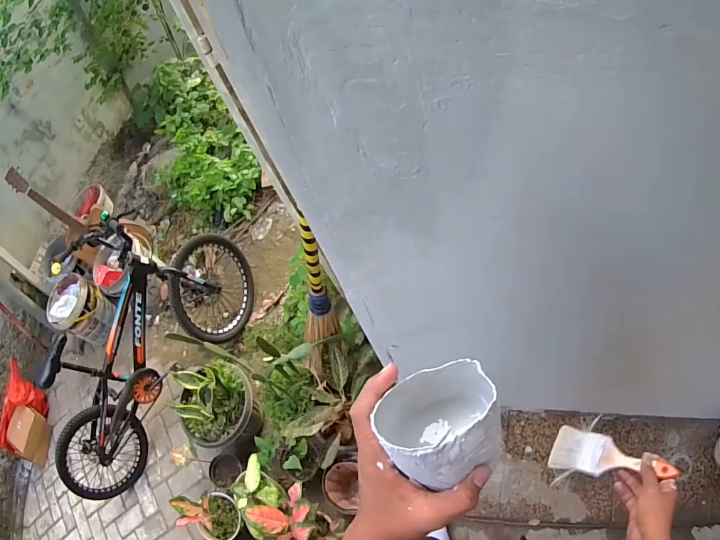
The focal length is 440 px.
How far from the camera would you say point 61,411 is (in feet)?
6.402

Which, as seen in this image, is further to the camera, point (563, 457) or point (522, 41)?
point (563, 457)

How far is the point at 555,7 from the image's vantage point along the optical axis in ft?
1.214

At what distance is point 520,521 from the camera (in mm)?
1213

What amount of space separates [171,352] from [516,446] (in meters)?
1.665

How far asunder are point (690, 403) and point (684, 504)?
0.389 meters

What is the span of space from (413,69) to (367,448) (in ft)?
1.392

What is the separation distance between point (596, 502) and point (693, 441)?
46.3 centimetres

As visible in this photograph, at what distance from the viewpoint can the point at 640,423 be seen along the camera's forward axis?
4.212 ft

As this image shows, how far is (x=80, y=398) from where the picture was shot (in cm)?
197.0

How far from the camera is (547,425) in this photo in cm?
138.1

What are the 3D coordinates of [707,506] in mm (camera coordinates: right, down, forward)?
(1224, 829, 1025)

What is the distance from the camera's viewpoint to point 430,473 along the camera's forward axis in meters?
0.288

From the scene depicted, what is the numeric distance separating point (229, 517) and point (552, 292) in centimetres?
140.3

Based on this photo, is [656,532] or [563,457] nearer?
[656,532]

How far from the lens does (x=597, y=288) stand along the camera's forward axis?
32.29 inches

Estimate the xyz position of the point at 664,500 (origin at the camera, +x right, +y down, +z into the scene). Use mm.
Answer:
(381, 290, 401)

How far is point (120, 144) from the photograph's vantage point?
9.546 ft

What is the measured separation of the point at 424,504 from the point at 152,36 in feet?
11.413

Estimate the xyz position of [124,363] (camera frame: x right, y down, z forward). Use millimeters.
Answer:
(-1243, 424, 2001)
